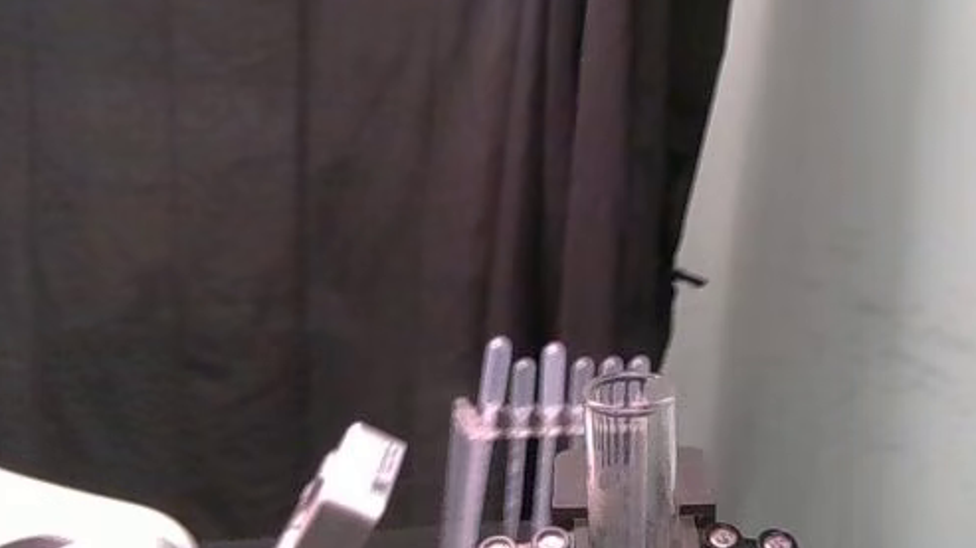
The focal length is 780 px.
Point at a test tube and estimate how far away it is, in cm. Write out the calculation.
Position in the image: (630, 416)
Endpoints: (589, 504), (676, 500)
Size in the image = sqrt((676 - 589)^2 + (504 - 500)^2) = 87 px
Physical size ≈ 1.6 cm
Distance = focal length * physical size / size in the image = 780 * 1.6 / 87 = 14.3 cm
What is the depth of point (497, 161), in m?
1.097
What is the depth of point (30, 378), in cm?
115.9
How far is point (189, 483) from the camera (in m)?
1.196
